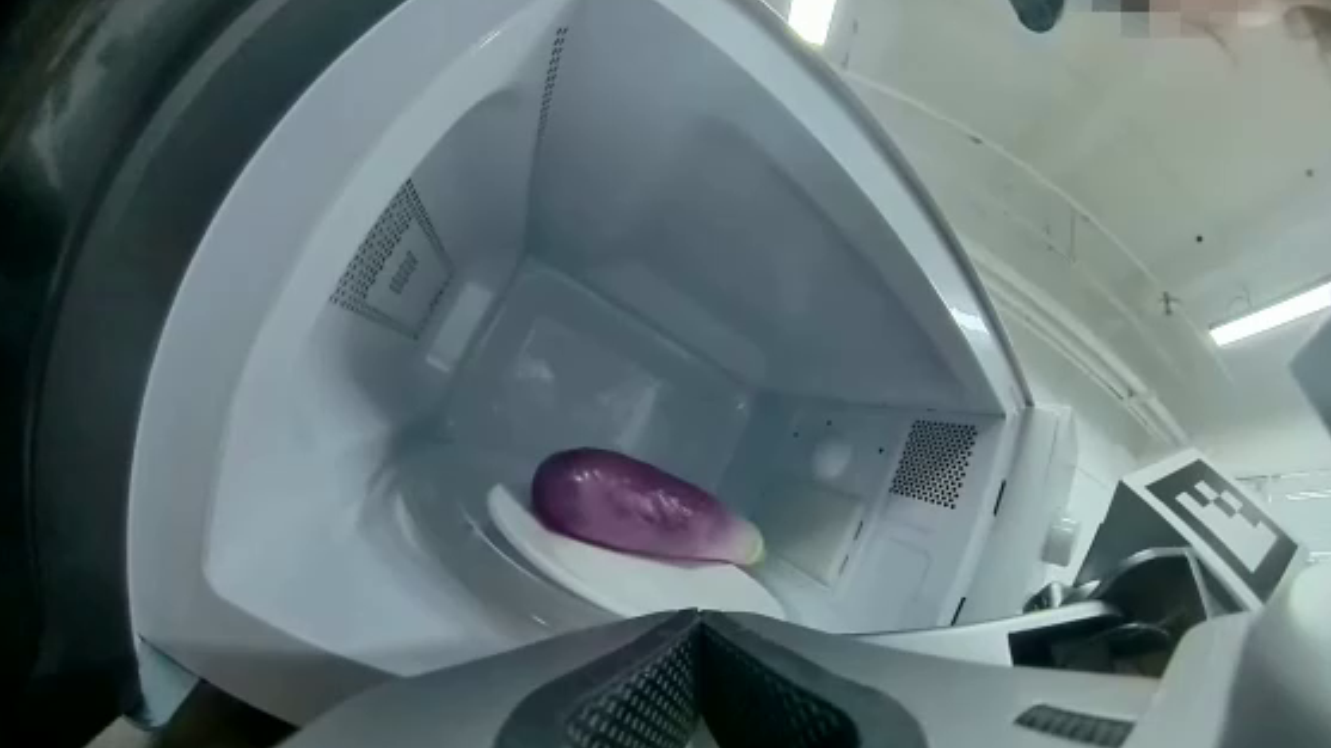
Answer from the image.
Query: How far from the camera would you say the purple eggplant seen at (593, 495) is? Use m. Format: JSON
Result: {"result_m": 0.15}
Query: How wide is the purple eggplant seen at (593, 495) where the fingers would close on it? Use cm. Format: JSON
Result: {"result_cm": 4}
